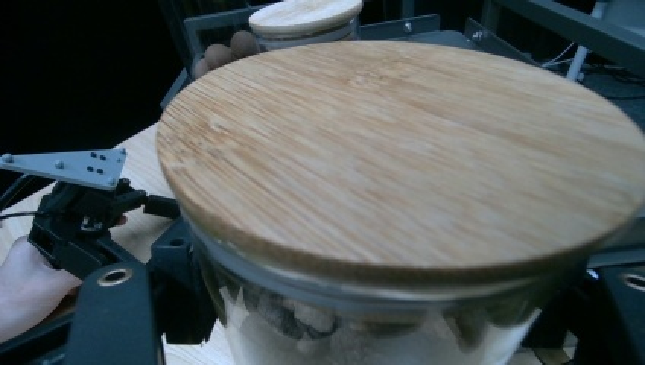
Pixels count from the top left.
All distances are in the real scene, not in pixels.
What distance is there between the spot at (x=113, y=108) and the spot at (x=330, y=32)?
approx. 923 mm
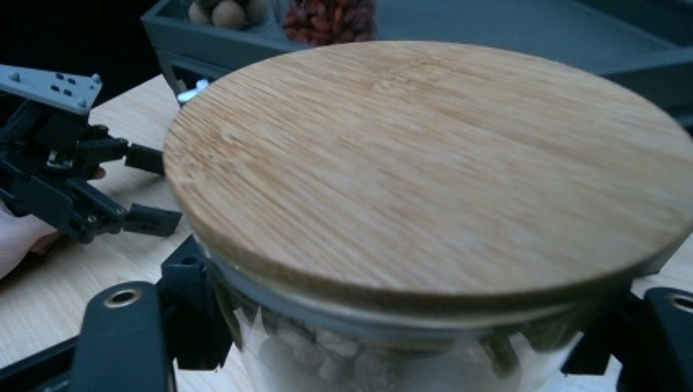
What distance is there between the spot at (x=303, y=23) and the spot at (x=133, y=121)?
approx. 359 mm
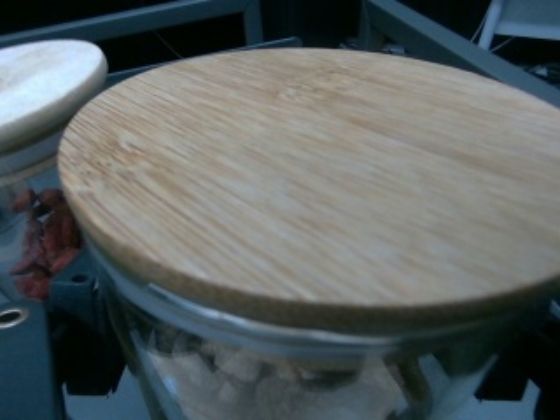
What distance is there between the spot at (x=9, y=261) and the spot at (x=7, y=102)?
approx. 49 mm
